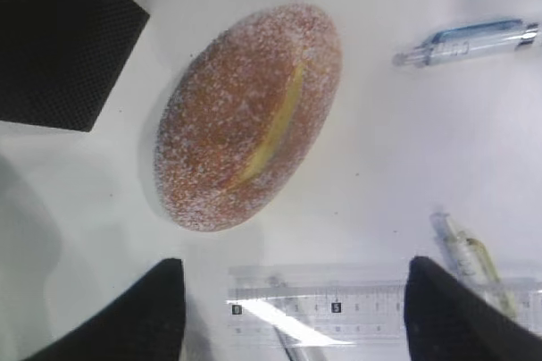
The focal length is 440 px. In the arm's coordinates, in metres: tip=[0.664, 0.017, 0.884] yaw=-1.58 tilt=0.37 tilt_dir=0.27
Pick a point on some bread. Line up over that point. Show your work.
Bread: pixel (248, 106)
Going straight down, the gripper lands at: (314, 232)
Error right in the picture: about -0.022 m
Error up in the picture: about 0.057 m
Picture right, in the arm's axes = (cos(yaw), sin(yaw)) = (cos(-1.58), sin(-1.58)) = (-0.009, -1.000)
Picture up, in the arm's axes = (-sin(yaw), cos(yaw)) = (1.000, -0.009)
Move = error right * picture right + error up * picture up = -0.022 * (-0.009, -1.000) + 0.057 * (1.000, -0.009) = (0.057, 0.021) m
Goal = tip + move = (0.664, 0.017) + (0.057, 0.021) = (0.721, 0.038) m
Length of the move = sqrt(0.057^2 + 0.021^2) = 0.061 m
Lined up already (within 0.02 m)? 0.061 >= 0.02, so no
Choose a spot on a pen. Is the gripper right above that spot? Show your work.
Pen: pixel (512, 35)
Going straight down, the gripper lands at: (314, 232)
Error right in the picture: about 0.095 m
Error up in the picture: about 0.097 m
Picture right, in the arm's axes = (cos(yaw), sin(yaw)) = (cos(-1.58), sin(-1.58)) = (-0.009, -1.000)
Picture up, in the arm's axes = (-sin(yaw), cos(yaw)) = (1.000, -0.009)
Move = error right * picture right + error up * picture up = 0.095 * (-0.009, -1.000) + 0.097 * (1.000, -0.009) = (0.096, -0.096) m
Goal = tip + move = (0.664, 0.017) + (0.096, -0.096) = (0.760, -0.079) m
Length of the move = sqrt(0.096^2 + (-0.096)^2) = 0.136 m
Lined up (within 0.02 m)? 0.136 >= 0.02, so no
